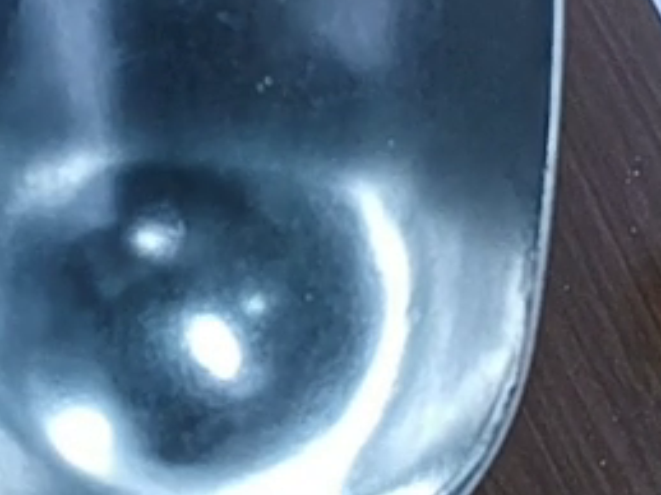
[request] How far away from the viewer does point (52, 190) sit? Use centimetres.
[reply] 11.5cm
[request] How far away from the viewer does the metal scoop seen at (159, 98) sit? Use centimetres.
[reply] 11.7cm
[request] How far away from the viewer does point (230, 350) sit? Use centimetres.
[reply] 11.5cm
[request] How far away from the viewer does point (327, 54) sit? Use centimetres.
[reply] 11.4cm
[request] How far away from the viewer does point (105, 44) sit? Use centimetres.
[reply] 11.3cm
